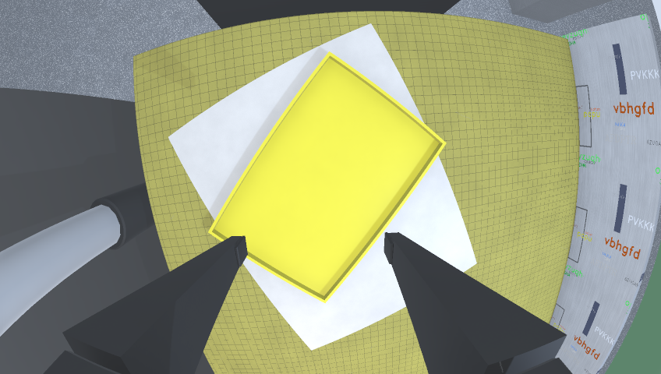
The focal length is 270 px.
left or right from the fingertips to the spot at column 480, row 224	right
left or right from the fingertips to the spot at column 214, row 185	left
left or right from the fingertips to the spot at column 363, row 35	right
the tray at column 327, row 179 lateral offset from the fingertips (mm)	right: 9
Up/down (gripper camera) from the tool axis to the spot at column 363, row 35	up
in-hand camera vertical offset from the tool axis to the tray (mm)	up: 2
forward gripper travel left to the spot at column 480, row 224 (mm)	219
